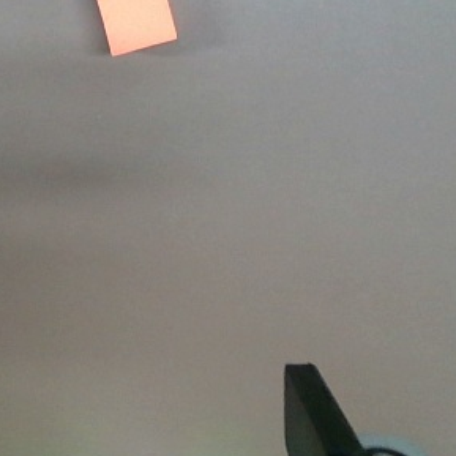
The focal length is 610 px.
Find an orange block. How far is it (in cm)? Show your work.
Location: (136, 14)
Opposite edges: (102, 22), (168, 4)
Size in the image = sqrt((168 - 102)^2 + (22 - 4)^2) = 68 px
Physical size ≈ 6.0 cm
Distance from the camera = focal length * physical size / size in the image = 610 * 6.0 / 68 = 53.8 cm
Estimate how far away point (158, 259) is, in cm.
65.3
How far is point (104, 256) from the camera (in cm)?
65.6
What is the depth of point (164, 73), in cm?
60.0
